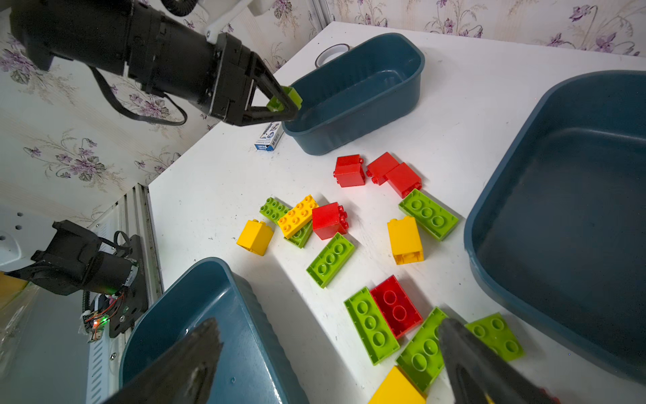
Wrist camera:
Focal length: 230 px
Were the yellow brick at (292, 222) and the yellow lego at (402, 229) swapped, would the camera then see the yellow lego at (402, 229) to the right or left of the yellow brick at (292, 222)?
a: right
b: left
b: left
From the camera's view, the yellow brick at (292, 222) is on which side of the yellow lego at (402, 229): left or right?
a: right
b: left
b: left
